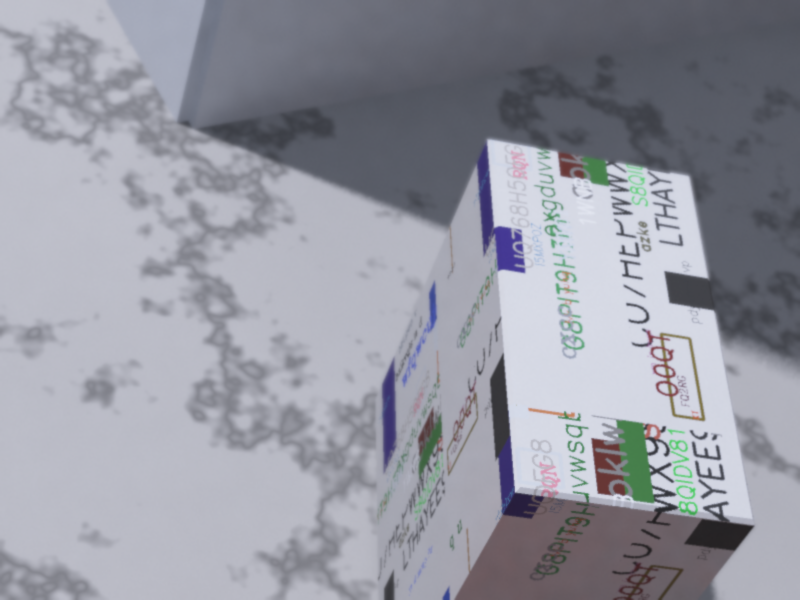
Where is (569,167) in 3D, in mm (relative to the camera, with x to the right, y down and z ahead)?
(37, -29, 364)

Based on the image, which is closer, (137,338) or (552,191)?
(552,191)

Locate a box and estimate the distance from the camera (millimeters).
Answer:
(561,396), 322 millimeters

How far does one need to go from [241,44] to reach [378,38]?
47 millimetres

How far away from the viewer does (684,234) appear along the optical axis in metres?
0.36

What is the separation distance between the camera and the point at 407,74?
511 millimetres

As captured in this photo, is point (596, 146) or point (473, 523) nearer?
point (473, 523)

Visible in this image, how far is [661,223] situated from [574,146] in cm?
16.3

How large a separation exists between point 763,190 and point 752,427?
0.322 ft

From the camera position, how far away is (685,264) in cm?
35.4

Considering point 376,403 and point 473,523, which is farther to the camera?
point 376,403

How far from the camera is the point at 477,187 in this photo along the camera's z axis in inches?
14.41

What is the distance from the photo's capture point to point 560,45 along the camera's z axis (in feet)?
1.77

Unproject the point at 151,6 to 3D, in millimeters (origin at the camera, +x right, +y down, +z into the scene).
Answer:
(-71, -83, 478)

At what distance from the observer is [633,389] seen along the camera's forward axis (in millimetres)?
328

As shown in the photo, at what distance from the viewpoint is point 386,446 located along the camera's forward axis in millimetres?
413

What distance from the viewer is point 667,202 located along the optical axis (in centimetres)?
36.6

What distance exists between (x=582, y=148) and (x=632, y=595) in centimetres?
21.6
